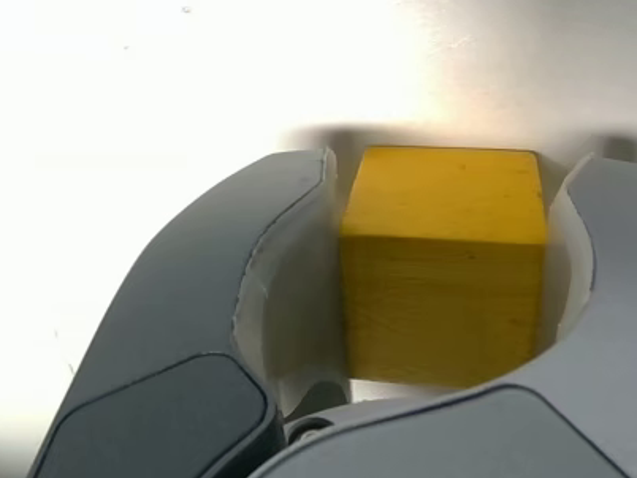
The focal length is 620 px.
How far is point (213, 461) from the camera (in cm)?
6.4
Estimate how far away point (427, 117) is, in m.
0.147
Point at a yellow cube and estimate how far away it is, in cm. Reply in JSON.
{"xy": [442, 239], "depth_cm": 11.5}
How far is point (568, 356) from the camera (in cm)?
6.6
